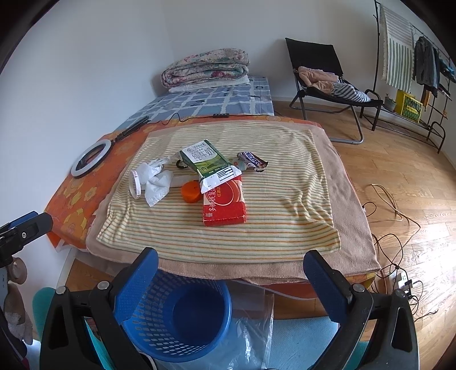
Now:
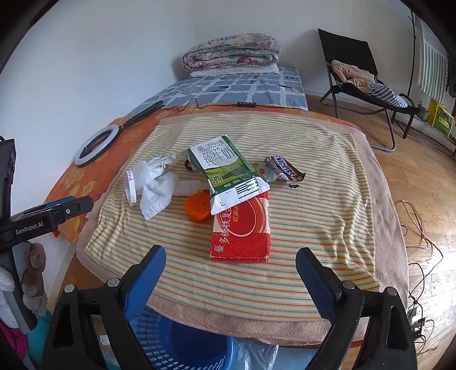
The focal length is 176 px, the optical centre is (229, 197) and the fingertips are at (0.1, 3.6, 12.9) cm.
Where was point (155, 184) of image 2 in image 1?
[156, 179]
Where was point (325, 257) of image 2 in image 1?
[288, 216]
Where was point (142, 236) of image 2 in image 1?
[148, 219]
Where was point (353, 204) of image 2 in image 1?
[309, 179]
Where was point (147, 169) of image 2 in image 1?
[149, 168]
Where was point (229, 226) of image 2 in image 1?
[215, 199]
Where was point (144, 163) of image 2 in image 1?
[145, 164]
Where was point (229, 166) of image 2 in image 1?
[211, 160]
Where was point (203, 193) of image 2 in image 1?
[193, 181]
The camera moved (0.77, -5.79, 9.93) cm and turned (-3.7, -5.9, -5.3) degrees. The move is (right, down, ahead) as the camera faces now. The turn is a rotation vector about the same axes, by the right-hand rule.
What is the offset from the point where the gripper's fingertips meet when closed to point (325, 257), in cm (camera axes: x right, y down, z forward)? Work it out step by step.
Same point in image 1: (288, 216)
Lens distortion: too large to triangulate
Estimated depth ~ 21.2 cm
Right of the camera ~ 13.6 cm
Down from the camera ~ 8.5 cm
From the fingertips = (right, down, depth) - fingertips = (13.6, 8.5, 21.2) - (0.1, 3.6, 12.9) = (13.5, 4.9, 8.3) cm
Between the fingers? no
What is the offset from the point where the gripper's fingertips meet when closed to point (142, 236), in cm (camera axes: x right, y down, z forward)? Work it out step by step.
Same point in image 1: (148, 219)
Lens distortion: too large to triangulate
Estimated depth ~ 27.0 cm
Right of the camera ~ -15.0 cm
Down from the camera ~ 6.7 cm
From the fingertips = (right, down, depth) - fingertips = (-15.0, 6.7, 27.0) - (0.1, 3.6, 12.9) = (-15.1, 3.1, 14.1) cm
Between the fingers? no
